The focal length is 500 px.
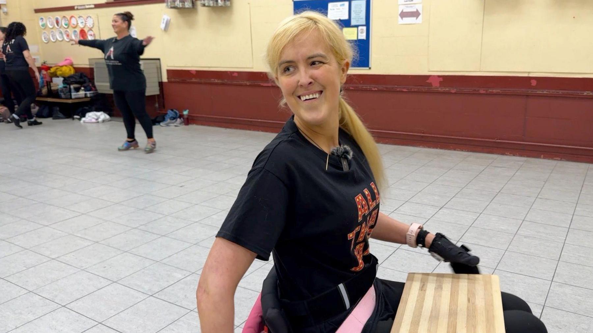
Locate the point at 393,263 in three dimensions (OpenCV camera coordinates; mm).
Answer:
(577, 577, 2947)

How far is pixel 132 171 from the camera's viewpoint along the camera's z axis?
5230mm

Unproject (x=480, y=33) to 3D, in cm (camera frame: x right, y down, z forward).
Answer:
(198, -143, 531)

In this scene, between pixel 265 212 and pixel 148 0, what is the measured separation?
25.1 feet

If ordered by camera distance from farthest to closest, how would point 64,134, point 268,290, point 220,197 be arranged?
point 64,134
point 220,197
point 268,290

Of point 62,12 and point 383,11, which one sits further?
point 62,12

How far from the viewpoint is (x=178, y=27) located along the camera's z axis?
7754 millimetres

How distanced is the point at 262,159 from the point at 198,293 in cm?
34

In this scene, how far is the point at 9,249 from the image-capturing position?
3283mm

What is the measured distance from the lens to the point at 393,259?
3.00 metres

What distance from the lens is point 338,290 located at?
130 cm

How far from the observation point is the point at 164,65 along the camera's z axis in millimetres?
8141

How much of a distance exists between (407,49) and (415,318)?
193 inches

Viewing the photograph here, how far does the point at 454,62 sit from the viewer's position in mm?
5555

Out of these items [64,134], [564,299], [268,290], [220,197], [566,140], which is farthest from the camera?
[64,134]

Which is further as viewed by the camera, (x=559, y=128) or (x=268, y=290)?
(x=559, y=128)

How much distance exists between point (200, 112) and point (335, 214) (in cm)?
698

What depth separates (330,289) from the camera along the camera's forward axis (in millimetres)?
1292

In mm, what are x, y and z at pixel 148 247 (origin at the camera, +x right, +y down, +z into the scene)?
(-975, 535, 3262)

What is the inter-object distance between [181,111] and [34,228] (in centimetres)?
472

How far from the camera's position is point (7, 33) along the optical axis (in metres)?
7.93

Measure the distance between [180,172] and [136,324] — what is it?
2.89m

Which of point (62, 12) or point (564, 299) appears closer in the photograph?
point (564, 299)
